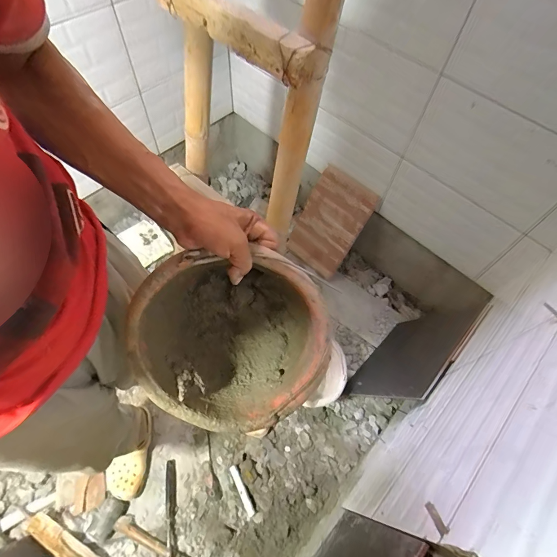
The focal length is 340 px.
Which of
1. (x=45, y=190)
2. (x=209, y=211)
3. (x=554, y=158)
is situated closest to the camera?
(x=45, y=190)

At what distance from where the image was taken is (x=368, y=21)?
2.892 feet

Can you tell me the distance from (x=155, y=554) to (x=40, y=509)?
15.08 inches

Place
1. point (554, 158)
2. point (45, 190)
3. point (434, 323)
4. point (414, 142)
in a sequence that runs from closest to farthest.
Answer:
point (45, 190)
point (554, 158)
point (414, 142)
point (434, 323)

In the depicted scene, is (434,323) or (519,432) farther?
(434,323)

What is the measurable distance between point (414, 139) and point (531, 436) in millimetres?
864

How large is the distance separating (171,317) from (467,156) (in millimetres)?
865

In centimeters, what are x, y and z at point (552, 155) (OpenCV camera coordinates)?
(61.9, -27.9, 77.3)

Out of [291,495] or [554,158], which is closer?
[554,158]

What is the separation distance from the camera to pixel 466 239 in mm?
1085

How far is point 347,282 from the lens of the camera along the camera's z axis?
149.4 cm

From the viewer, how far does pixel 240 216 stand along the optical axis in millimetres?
386

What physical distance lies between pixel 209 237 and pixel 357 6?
2.852 feet

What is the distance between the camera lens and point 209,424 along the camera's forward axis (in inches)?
17.84

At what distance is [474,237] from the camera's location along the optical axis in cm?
106.4

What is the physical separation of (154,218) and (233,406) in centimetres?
28.2

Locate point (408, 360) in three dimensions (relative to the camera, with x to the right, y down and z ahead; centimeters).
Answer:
(45.7, 28.7, 119.6)

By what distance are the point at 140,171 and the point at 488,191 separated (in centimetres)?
92.5

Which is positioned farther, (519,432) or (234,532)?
(234,532)

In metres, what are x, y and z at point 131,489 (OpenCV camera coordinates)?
(-0.446, 0.641, 1.036)

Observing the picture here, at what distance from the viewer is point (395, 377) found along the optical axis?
1.11 m

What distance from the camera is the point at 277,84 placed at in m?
1.24

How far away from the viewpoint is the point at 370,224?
53.56 inches
